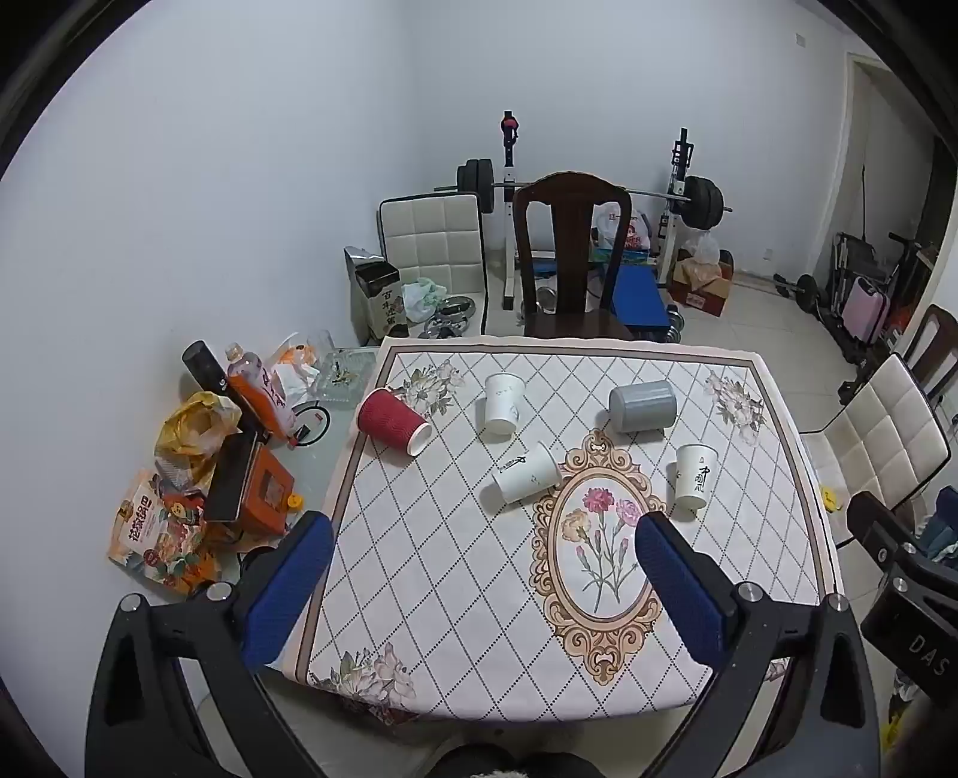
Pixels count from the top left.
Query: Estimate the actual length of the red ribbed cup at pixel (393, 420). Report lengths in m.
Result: I'd guess 0.113 metres.
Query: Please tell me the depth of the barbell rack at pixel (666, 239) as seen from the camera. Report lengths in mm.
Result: Looks like 1757 millimetres.
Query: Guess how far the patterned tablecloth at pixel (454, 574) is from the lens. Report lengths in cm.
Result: I'd say 42.3 centimetres.
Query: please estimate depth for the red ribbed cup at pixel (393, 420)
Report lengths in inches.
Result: 20.5 inches.
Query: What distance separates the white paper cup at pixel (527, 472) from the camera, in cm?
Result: It's 45.7 centimetres away.
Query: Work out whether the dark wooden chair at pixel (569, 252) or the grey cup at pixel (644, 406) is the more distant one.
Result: Looks like the dark wooden chair.
